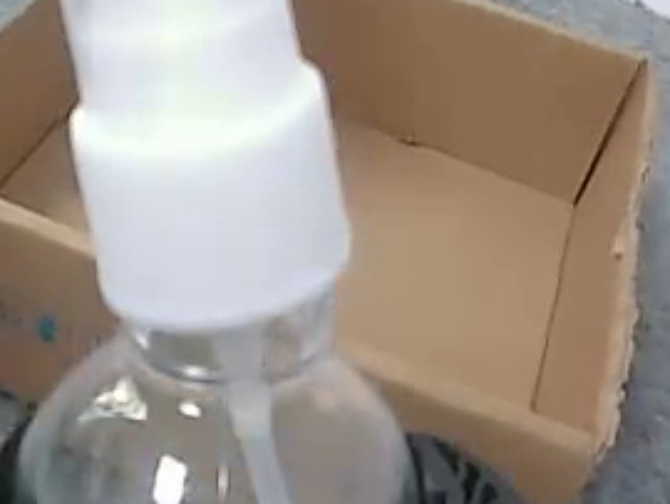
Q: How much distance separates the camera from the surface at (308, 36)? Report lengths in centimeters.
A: 34.0 cm
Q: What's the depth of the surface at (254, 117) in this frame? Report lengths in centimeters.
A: 8.8 cm
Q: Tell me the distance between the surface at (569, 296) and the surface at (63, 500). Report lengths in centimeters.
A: 21.5 cm
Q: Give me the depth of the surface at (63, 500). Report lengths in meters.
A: 0.110 m
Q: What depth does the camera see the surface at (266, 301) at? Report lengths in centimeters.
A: 9.5 cm
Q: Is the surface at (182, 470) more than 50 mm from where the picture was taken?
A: yes
